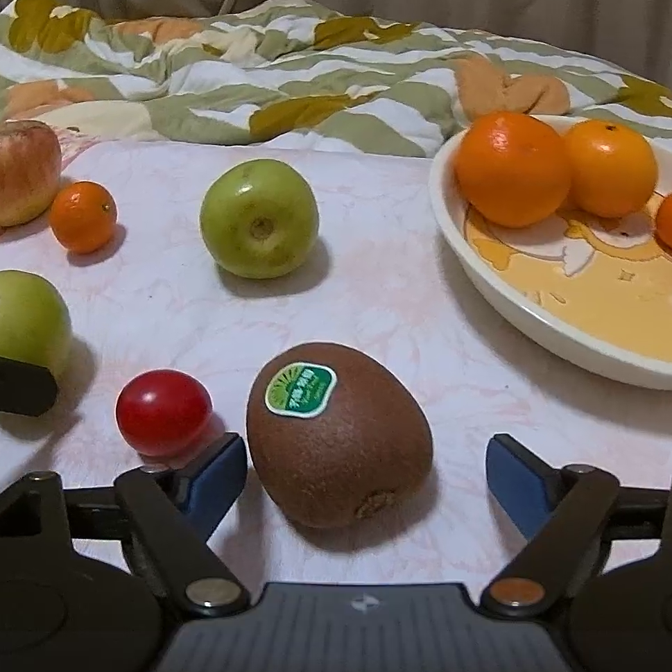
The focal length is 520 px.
Measuring in pixels up from the bottom edge of the photo, is the red apple at a greater height than the brown kiwi? -> yes
Would shoving the red apple leftward bring it closer to the middle of the picture? -> no
To swap the brown kiwi and the red tomato at (164, 410), which way should someone at the camera slide the brown kiwi, left or right? -> left
To approach the red apple, should a gripper at the image's centre head right or left in the picture? -> left
From which side of the photo should a sideways-moving cover start so that the red tomato at (164, 410) stays visible longer than the brown kiwi, left or right? -> right
If the photo were read like a map with north at the top, which of the red apple or the brown kiwi would be further south? -> the brown kiwi
